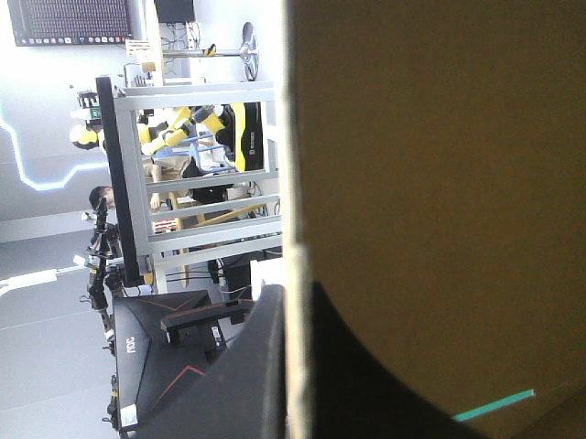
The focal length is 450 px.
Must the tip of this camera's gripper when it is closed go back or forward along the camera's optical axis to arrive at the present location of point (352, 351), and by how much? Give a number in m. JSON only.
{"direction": "back", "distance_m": 0.037}

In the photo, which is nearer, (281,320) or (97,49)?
(281,320)

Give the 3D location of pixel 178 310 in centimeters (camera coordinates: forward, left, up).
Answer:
(163.9, 40.1, -41.1)

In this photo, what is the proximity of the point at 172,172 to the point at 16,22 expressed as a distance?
8.554 feet

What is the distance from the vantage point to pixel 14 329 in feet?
11.50

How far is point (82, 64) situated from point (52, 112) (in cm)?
55.3

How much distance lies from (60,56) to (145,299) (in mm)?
3567

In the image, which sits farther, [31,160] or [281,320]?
[31,160]

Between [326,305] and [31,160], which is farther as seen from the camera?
[31,160]

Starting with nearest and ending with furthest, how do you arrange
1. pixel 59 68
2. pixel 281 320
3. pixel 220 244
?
pixel 281 320 < pixel 220 244 < pixel 59 68

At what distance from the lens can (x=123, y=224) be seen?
155.1 cm

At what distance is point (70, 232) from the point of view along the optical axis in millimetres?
4554

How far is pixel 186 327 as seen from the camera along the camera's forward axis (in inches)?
59.96

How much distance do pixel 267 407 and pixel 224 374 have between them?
0.01 m

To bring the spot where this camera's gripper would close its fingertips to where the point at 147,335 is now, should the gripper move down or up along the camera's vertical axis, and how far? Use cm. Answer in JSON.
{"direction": "down", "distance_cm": 43.1}

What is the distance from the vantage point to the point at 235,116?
2.92 meters

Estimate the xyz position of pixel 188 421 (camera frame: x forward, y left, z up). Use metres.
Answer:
(0.062, 0.014, -0.031)

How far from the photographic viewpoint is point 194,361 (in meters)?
1.40

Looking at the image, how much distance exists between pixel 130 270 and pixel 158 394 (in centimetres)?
46.4

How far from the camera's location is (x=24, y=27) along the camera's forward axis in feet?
13.99

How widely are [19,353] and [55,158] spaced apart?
1970mm

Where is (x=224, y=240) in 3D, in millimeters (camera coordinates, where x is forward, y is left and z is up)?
(1759, 251, -168)

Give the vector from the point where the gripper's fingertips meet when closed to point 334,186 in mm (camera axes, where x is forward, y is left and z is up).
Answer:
(21, -13, 35)

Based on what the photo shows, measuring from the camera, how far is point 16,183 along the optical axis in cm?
446.1

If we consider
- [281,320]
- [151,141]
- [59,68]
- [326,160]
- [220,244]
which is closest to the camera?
[281,320]

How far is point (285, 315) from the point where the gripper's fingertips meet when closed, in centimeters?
2.2

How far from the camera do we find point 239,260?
2.03 meters
